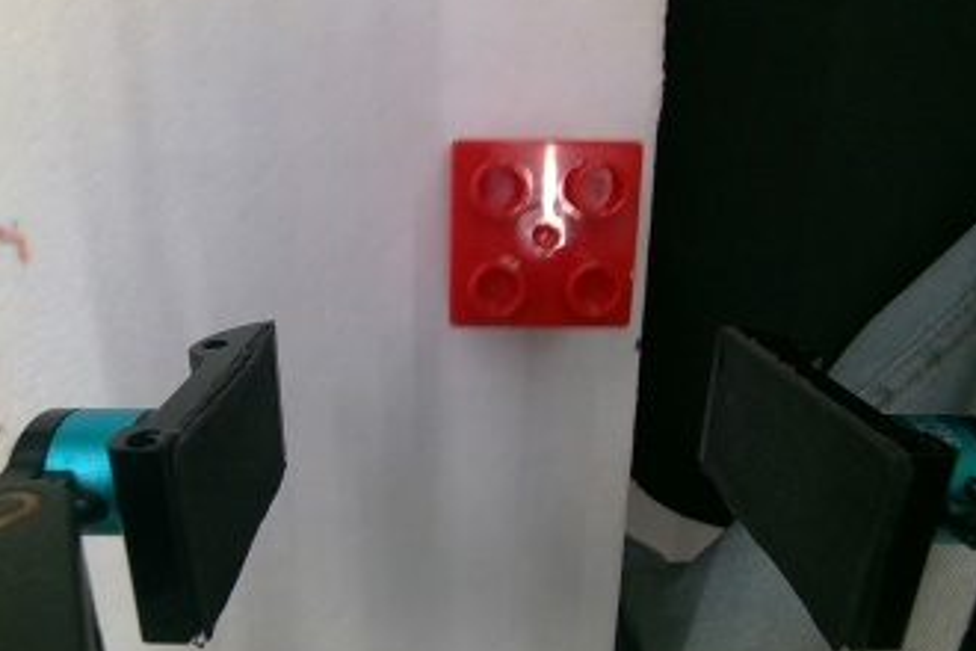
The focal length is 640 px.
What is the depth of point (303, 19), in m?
0.141
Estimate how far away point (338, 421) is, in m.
0.162
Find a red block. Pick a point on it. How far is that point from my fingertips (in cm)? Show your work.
Where the fingertips would meet: pixel (490, 371), depth ≈ 11.2 cm
Red block: pixel (548, 193), depth ≈ 10.0 cm
Forward = object depth - fingertip depth = 10.0 - 11.2 = -1.2 cm
Right of the fingertips ≈ 0.8 cm
Down from the fingertips ≈ -2.8 cm
Total distance = √(forward² + right² + down²) = √((-1.2)² + 0.8² + (-2.8)²) = 3.1 cm
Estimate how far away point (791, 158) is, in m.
0.229
